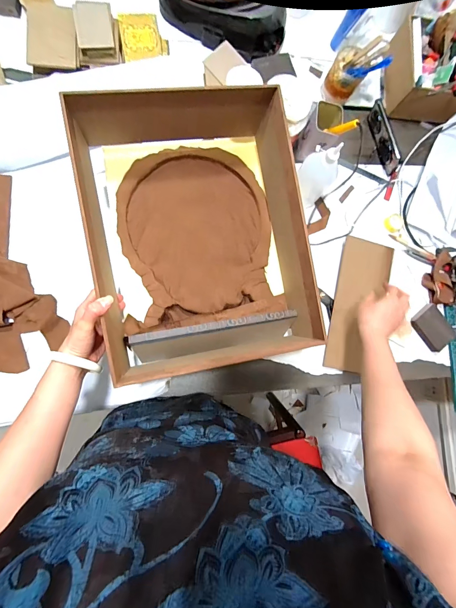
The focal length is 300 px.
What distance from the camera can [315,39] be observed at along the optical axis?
0.775 meters

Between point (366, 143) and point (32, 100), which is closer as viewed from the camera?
point (32, 100)

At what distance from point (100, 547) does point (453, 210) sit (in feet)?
3.144

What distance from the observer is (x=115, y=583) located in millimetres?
161

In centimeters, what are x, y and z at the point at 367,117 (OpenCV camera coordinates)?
(36.4, -48.4, 77.6)

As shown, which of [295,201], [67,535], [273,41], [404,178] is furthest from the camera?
[404,178]

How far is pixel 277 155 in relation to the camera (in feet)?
1.755

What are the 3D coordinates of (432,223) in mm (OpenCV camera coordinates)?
(531, -210, 777)

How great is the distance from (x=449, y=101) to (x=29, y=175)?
1020mm

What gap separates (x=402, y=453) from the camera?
14.59 inches

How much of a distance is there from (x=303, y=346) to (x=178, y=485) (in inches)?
12.66

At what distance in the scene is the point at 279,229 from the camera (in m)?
0.595

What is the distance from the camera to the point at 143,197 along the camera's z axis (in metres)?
0.614

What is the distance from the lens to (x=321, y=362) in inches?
27.48

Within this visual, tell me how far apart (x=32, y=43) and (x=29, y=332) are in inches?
23.80

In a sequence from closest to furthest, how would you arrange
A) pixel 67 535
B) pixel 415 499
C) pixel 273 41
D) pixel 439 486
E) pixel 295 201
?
pixel 67 535, pixel 415 499, pixel 439 486, pixel 295 201, pixel 273 41

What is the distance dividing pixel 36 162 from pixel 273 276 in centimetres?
57.1

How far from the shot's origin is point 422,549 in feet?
0.788

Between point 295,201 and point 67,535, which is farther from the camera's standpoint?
point 295,201

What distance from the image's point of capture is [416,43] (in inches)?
27.74

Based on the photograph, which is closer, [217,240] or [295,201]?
[295,201]

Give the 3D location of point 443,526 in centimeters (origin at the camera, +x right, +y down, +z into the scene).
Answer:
(19.0, 19.6, 26.2)

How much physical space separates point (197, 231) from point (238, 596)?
0.572 meters
